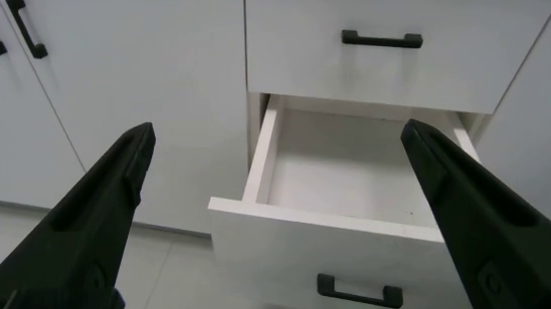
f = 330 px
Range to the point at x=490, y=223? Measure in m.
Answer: It's about 0.086 m away.
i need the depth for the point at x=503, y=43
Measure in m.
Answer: Its depth is about 0.448 m.
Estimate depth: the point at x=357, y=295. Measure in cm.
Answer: I'd say 41.4 cm.
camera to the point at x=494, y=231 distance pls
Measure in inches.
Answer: 3.3 in.
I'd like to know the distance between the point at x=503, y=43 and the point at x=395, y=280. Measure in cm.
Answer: Around 33.8 cm, point to point.
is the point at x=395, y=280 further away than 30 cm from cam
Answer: Yes
